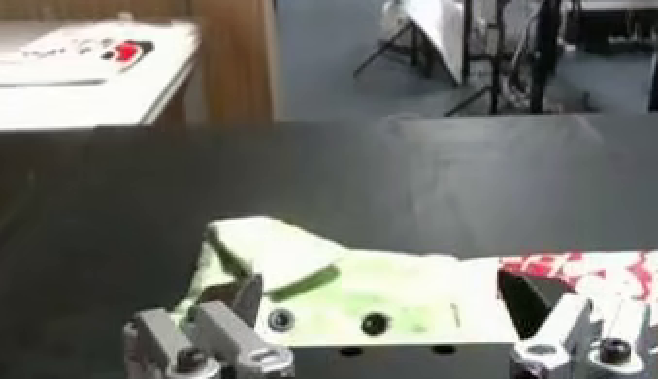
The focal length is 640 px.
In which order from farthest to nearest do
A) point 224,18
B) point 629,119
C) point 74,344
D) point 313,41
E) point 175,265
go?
point 313,41, point 224,18, point 629,119, point 175,265, point 74,344

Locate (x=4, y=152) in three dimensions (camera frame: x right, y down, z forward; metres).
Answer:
(-0.313, -0.037, 0.629)

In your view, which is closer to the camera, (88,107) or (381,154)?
(381,154)

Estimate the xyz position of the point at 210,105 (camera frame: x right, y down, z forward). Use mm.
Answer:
(-233, -167, 1268)

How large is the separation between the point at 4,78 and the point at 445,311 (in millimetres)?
734

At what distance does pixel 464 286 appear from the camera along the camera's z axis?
1.128 feet

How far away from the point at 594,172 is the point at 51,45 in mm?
793

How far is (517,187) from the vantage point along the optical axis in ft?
1.72

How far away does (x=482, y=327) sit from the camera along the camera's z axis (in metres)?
0.30

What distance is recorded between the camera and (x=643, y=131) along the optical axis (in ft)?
2.02

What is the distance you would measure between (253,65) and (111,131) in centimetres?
49.4

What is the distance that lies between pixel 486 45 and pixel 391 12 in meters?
0.99

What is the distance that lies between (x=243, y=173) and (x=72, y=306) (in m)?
0.20

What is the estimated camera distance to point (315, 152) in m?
0.60

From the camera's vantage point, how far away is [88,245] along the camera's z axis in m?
0.47

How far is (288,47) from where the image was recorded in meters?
4.12

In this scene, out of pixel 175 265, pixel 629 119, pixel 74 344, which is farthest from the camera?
pixel 629 119

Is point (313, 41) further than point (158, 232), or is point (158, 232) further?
point (313, 41)

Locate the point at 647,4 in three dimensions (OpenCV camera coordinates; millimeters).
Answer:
(1916, -1104, 3659)

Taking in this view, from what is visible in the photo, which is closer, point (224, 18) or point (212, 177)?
point (212, 177)

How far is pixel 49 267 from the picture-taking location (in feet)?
1.47

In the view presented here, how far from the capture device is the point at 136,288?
0.42 m

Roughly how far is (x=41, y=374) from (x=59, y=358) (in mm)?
13
